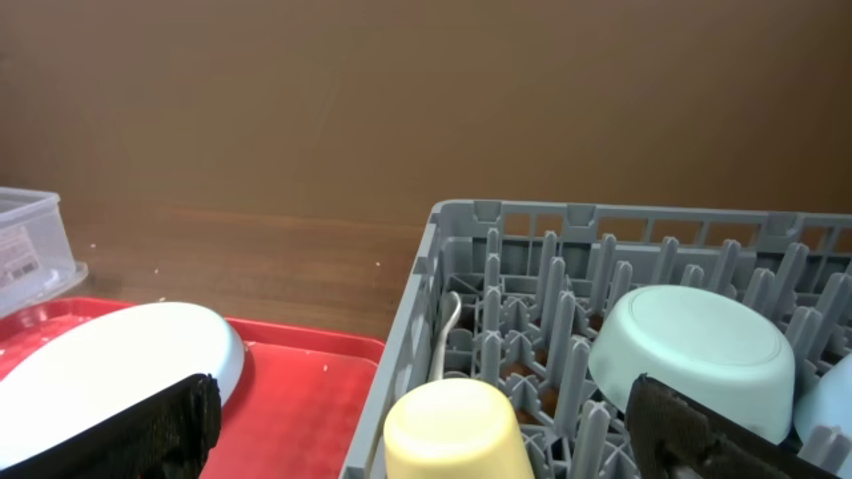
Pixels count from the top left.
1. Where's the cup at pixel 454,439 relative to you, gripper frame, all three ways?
Looks like 1.3cm right, 7.1cm down and 4.9cm forward.
